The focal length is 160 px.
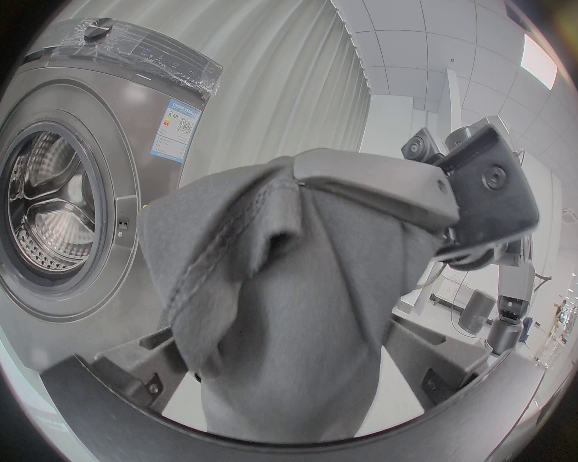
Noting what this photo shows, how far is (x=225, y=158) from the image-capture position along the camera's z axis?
80.1cm

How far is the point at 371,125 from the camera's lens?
2007mm

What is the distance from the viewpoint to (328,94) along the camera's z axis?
112.7 centimetres

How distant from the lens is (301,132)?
1089mm

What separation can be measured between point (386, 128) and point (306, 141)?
5.682ft

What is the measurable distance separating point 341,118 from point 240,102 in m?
1.26

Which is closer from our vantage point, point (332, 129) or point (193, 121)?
point (193, 121)

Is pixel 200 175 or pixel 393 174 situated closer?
pixel 393 174

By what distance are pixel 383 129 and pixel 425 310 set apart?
2450mm

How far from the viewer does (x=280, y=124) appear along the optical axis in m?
0.92

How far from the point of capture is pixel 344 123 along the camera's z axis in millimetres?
1520

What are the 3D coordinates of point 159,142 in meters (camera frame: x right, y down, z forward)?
(-0.236, -0.161, 0.213)

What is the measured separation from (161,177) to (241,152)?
0.68 metres

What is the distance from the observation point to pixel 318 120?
118.7 cm

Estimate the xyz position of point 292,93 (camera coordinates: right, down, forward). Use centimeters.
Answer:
(2.2, -93.9, 86.7)

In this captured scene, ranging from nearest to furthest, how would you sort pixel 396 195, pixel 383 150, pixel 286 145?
pixel 396 195, pixel 286 145, pixel 383 150

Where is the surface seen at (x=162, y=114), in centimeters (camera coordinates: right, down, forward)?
(-22.8, -21.0, 19.3)

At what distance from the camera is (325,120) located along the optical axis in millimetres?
1247

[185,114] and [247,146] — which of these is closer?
[185,114]

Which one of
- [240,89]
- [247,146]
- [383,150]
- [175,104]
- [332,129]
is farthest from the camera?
[383,150]

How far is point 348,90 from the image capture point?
133.9cm

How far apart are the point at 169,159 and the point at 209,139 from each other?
526mm

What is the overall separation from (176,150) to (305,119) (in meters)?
1.14
